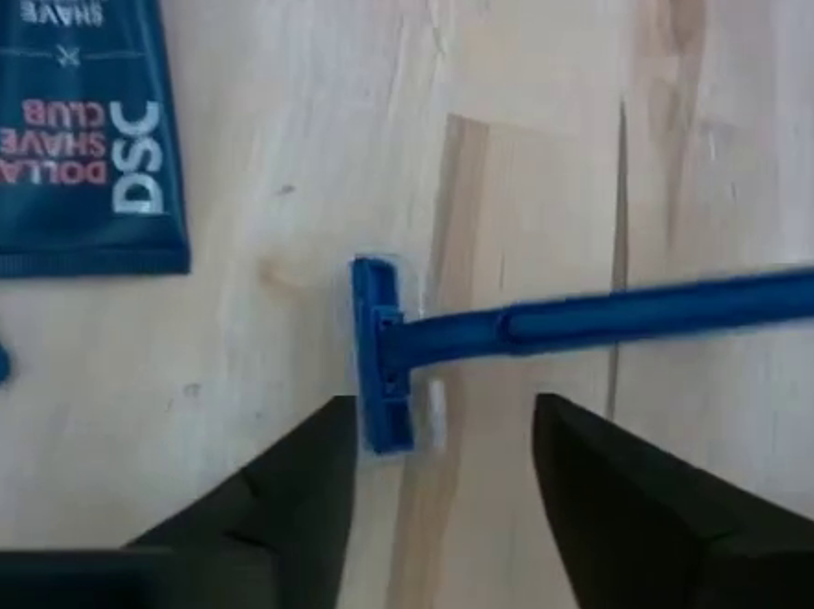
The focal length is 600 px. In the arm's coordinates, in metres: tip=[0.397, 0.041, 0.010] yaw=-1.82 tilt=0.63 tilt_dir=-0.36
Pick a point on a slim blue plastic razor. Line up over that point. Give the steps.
Slim blue plastic razor: pixel (588, 326)
Where the gripper would land: (443, 437)
Error right in the image ≈ 0.022 m
Error up in the image ≈ 0.017 m
Image right, in the arm's axes = (cos(yaw), sin(yaw)) = (cos(-1.82), sin(-1.82)) = (-0.247, -0.969)
Image up, in the arm's axes = (-sin(yaw), cos(yaw)) = (0.969, -0.247)
Move = error right × image right + error up × image up = 0.022 × (-0.247, -0.969) + 0.017 × (0.969, -0.247) = (0.011, -0.026) m
Target = tip + move = (0.397, 0.041) + (0.011, -0.026) = (0.408, 0.015) m
Length of the move = √(0.011² + (-0.026)²) = 0.028 m
Lined up before moving (within 0.02 m)? 0.028 ≥ 0.02, so no
